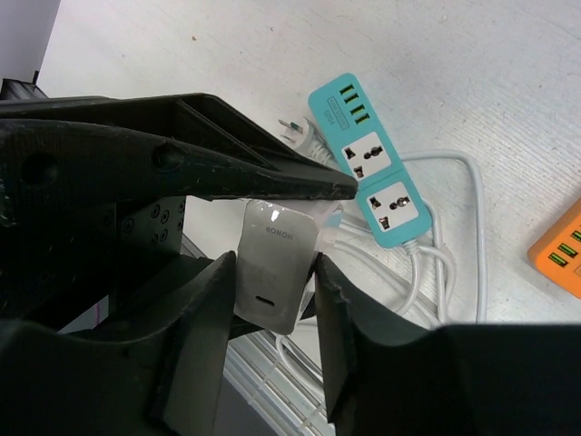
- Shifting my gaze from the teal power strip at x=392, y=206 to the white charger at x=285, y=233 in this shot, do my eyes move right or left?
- left
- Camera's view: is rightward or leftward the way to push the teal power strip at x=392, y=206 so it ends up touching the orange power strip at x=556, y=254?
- rightward
